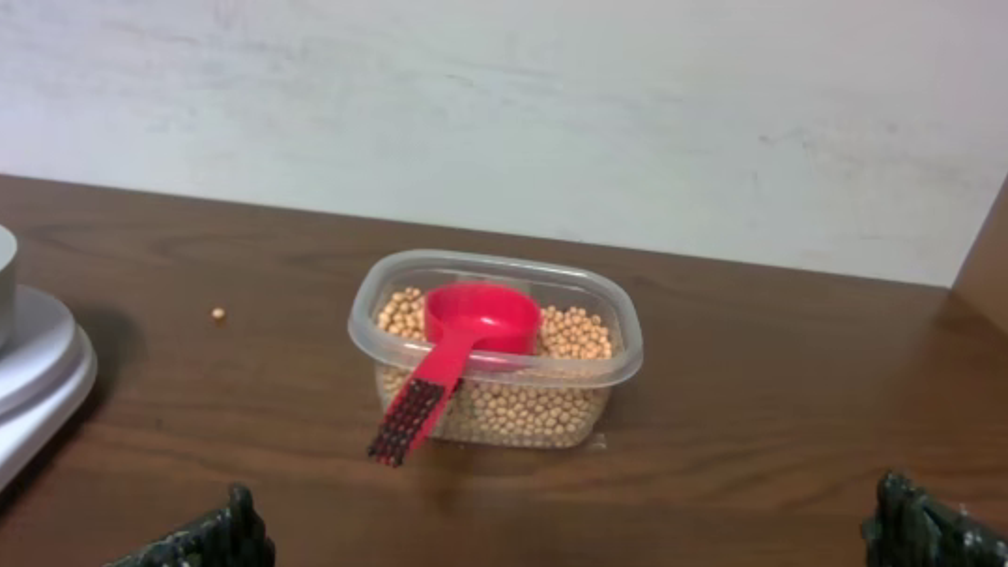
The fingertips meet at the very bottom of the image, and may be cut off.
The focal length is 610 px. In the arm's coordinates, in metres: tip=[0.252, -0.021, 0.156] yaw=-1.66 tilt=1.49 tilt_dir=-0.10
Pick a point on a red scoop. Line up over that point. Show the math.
Red scoop: at (481, 317)
Going straight down, the gripper lands: below the picture
Offset right in the picture ≈ -0.031 m
Offset up in the picture ≈ 0.248 m
Picture right, in the arm's axes = (cos(yaw), sin(yaw)) = (cos(-1.66), sin(-1.66)) = (-0.089, -0.996)
Picture up, in the arm's axes = (-sin(yaw), cos(yaw)) = (0.996, -0.089)
Move = offset right · picture right + offset up · picture up = -0.031 · (-0.089, -0.996) + 0.248 · (0.996, -0.089) = (0.250, 0.009) m
Goal = tip + move = (0.252, -0.021) + (0.250, 0.009) = (0.502, -0.012) m
Length of the move = √(0.250² + 0.009²) = 0.250 m
Lined up already (within 0.02 m)? 0.250 ≥ 0.02, so no
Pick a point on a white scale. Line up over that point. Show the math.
White scale: at (28, 386)
Going straight down, the gripper lands: below the picture
Offset right in the picture ≈ -0.233 m
Offset up in the picture ≈ 0.167 m
Picture right, in the arm's axes = (cos(yaw), sin(yaw)) = (cos(-1.66), sin(-1.66)) = (-0.089, -0.996)
Picture up, in the arm's axes = (-sin(yaw), cos(yaw)) = (0.996, -0.089)
Move = offset right · picture right + offset up · picture up = -0.233 · (-0.089, -0.996) + 0.167 · (0.996, -0.089) = (0.187, 0.217) m
Goal = tip + move = (0.252, -0.021) + (0.187, 0.217) = (0.439, 0.196) m
Length of the move = √(0.187² + 0.217²) = 0.286 m
Lined up already (within 0.02 m)? 0.286 ≥ 0.02, so no
